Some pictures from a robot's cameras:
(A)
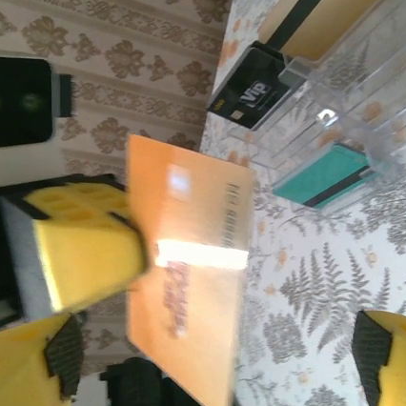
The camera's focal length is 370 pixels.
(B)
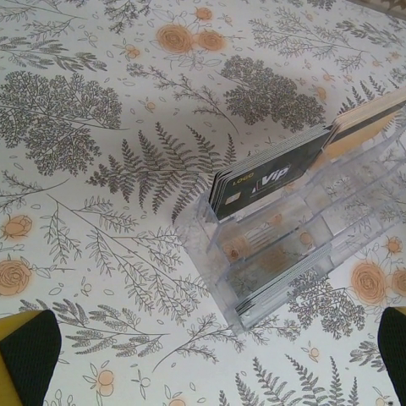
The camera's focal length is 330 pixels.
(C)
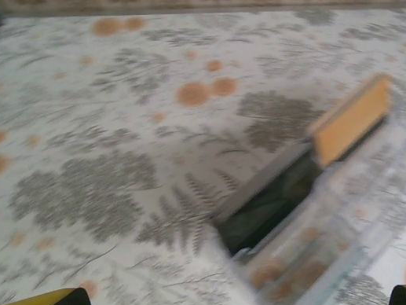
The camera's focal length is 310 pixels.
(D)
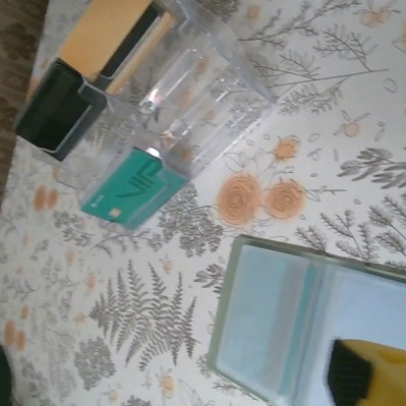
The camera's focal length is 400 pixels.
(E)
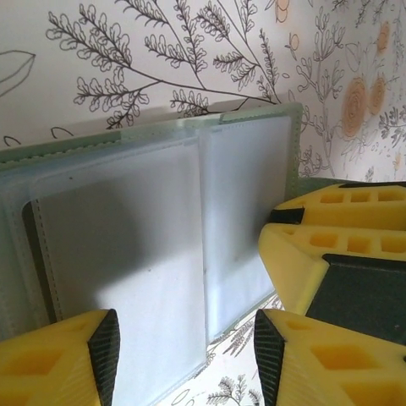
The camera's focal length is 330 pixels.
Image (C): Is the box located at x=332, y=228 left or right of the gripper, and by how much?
right 98 millimetres
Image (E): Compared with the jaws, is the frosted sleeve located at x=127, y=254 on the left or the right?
left
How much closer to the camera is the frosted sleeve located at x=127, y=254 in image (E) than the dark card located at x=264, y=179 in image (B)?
111 millimetres
